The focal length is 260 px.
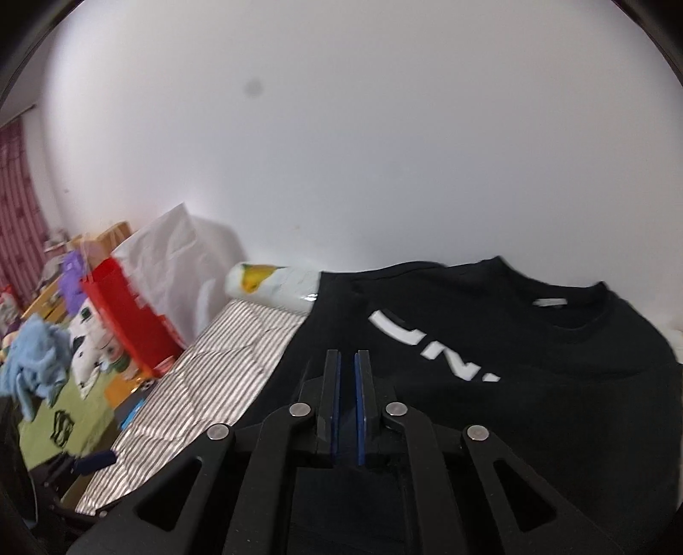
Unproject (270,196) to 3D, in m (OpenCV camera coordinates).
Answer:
(-0.114, -0.140, 0.364)

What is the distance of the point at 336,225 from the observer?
356 mm

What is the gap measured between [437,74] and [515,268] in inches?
9.97

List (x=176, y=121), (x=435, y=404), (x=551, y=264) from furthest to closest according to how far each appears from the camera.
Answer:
(x=176, y=121)
(x=551, y=264)
(x=435, y=404)

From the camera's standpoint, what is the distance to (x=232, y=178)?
365 millimetres

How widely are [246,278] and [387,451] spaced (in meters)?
0.375

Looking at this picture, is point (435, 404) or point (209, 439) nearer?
point (209, 439)

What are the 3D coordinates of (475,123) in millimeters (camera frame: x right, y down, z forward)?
(136, -179, 215)

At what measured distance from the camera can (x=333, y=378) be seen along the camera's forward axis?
0.317ft

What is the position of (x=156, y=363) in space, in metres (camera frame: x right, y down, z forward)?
(-0.449, 0.171, 0.485)

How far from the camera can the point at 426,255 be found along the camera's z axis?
0.332 m

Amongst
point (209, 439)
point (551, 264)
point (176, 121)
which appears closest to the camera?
point (209, 439)

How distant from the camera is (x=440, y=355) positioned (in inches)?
10.42

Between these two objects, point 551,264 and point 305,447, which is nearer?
point 305,447

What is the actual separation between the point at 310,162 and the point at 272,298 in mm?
201

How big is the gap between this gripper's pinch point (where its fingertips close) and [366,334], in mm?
158

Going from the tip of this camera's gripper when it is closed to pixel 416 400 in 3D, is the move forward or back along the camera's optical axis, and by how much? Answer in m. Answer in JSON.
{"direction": "forward", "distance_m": 0.102}

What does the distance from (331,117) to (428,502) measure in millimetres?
340

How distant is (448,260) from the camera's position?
1.064 ft

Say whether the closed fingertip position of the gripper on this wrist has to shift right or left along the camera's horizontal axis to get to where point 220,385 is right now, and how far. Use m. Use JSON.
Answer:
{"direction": "left", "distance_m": 0.159}

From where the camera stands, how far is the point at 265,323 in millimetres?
365

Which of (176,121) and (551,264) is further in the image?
(176,121)

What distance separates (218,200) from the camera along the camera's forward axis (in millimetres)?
402

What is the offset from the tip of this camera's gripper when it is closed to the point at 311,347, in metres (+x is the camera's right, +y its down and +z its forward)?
(-0.039, 0.024, 0.147)

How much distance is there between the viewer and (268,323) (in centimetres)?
36.6

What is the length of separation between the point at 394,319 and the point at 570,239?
252 millimetres

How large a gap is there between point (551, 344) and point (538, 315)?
40 mm
